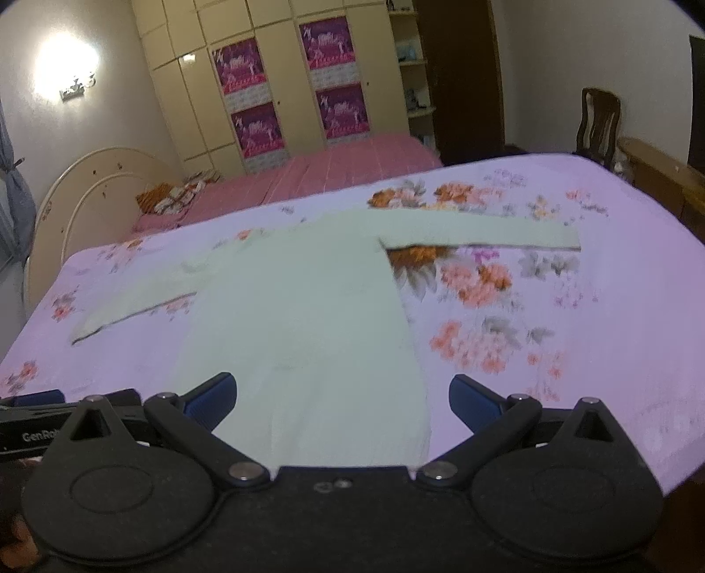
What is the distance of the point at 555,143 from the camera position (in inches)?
87.84

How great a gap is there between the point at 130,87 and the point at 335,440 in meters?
2.932

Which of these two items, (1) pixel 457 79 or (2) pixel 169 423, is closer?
(2) pixel 169 423

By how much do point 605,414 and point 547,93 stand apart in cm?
323.9

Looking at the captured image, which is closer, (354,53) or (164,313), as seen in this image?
(164,313)

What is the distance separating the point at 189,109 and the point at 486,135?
3110 millimetres

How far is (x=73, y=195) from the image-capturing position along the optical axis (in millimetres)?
1341

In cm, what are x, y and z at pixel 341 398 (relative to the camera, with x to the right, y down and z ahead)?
(-0.5, 10.9, 35.4)

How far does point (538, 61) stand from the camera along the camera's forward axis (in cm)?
198.4

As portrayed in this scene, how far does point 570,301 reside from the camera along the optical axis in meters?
0.421

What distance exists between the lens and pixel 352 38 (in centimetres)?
207.6

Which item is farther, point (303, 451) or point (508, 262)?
point (508, 262)

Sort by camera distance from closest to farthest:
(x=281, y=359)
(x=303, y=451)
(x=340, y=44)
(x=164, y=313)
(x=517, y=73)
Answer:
1. (x=303, y=451)
2. (x=281, y=359)
3. (x=164, y=313)
4. (x=340, y=44)
5. (x=517, y=73)

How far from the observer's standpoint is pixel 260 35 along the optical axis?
1.977 m

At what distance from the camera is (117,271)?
1.983 ft

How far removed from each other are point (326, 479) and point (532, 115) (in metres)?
3.489

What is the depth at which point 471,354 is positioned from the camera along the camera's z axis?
38.3cm

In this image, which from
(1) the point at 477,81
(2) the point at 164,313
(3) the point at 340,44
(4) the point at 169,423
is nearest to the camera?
(4) the point at 169,423

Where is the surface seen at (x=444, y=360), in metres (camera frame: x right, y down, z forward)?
(0.119, 0.072, 0.382)

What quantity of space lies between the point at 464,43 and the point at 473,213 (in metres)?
3.184

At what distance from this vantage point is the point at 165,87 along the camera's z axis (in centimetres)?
213.2

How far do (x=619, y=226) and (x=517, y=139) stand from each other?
9.815ft

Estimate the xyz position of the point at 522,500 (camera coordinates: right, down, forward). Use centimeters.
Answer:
(3.1, 3.5, 4.4)
